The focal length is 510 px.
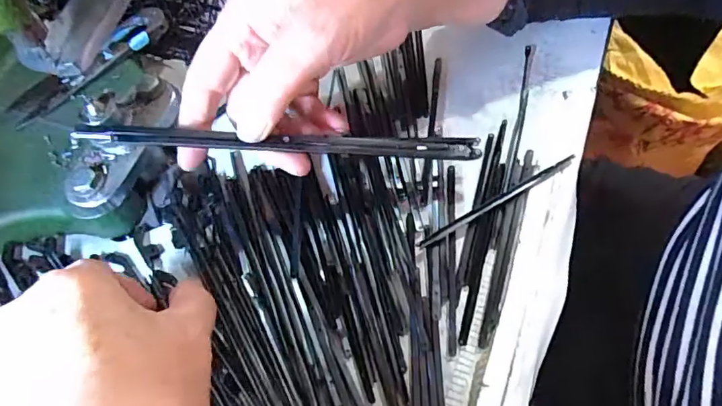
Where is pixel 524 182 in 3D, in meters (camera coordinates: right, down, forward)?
(0.085, -0.011, 0.265)

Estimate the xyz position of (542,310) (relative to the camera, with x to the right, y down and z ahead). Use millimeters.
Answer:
(84, 50, 237)

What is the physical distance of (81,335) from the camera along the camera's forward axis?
16.1 centimetres

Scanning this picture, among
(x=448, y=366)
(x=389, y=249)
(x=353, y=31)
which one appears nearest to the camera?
(x=353, y=31)

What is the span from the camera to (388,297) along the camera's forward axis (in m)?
0.246

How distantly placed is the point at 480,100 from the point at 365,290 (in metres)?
0.134

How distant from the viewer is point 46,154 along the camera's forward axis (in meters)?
0.274

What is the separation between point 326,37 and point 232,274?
0.406 ft

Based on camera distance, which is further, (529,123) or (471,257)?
(529,123)

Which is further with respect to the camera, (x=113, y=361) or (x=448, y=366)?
(x=448, y=366)

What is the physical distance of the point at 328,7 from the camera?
0.210 metres

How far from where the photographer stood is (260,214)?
271 millimetres

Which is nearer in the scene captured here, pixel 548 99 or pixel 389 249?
pixel 389 249

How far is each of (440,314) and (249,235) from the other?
106 mm

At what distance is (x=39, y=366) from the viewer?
0.518ft

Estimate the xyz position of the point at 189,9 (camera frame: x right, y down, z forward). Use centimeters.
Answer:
(-11.5, -13.0, 34.1)

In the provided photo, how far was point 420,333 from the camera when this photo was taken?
0.239 m

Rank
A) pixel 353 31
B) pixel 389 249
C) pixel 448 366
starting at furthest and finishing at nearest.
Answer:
pixel 389 249 → pixel 448 366 → pixel 353 31

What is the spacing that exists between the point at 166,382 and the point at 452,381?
0.413 ft

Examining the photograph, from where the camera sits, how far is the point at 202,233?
271 mm

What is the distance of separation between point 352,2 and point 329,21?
0.042 ft

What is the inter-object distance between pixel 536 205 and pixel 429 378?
0.104 meters

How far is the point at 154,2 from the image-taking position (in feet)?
1.109
